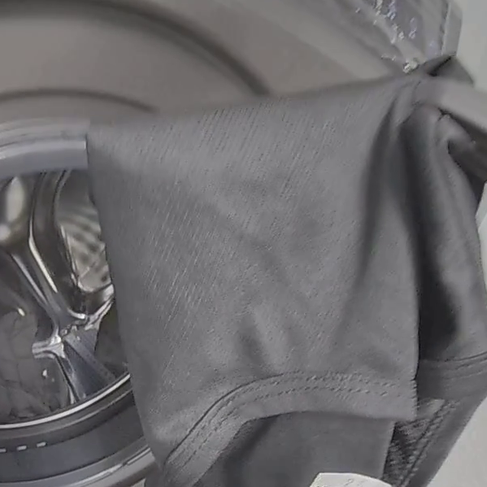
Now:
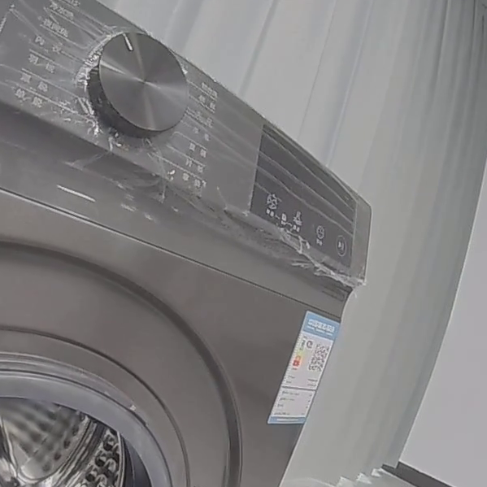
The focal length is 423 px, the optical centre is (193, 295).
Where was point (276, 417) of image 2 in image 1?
hidden
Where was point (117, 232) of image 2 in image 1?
out of view
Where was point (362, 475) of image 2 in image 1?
hidden
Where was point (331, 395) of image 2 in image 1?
hidden
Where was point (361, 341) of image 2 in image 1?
hidden
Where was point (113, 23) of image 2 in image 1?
out of view
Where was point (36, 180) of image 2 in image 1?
out of view
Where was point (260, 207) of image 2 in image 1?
out of view
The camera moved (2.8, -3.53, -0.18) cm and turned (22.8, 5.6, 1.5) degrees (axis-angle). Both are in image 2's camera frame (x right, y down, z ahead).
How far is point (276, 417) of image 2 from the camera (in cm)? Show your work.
In image 1: hidden, so can't triangulate
Estimated depth ≈ 38.3 cm
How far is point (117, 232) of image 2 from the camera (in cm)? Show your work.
In image 1: out of view, so can't triangulate
Estimated depth ≈ 24.1 cm
